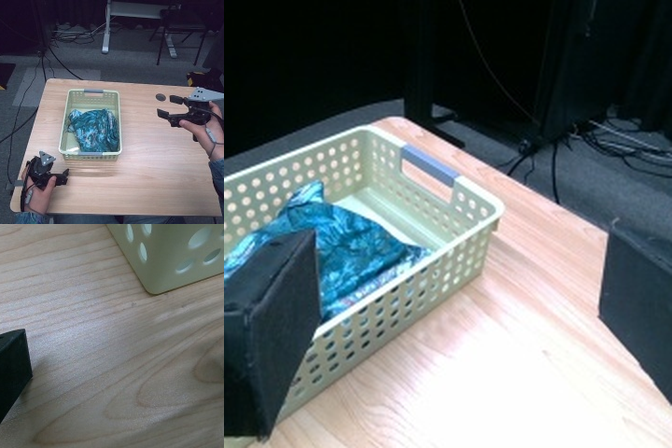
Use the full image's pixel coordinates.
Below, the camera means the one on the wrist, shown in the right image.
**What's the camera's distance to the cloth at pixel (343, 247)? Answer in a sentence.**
The distance between the camera and the cloth at pixel (343, 247) comes out to 0.374 m.

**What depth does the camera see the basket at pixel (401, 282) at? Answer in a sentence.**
The camera is separated from the basket at pixel (401, 282) by 0.303 m.

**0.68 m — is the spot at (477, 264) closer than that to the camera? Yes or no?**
Yes.

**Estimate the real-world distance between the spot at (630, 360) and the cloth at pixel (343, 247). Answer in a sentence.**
Taking depth into account, the spot at (630, 360) and the cloth at pixel (343, 247) are 0.269 m apart.

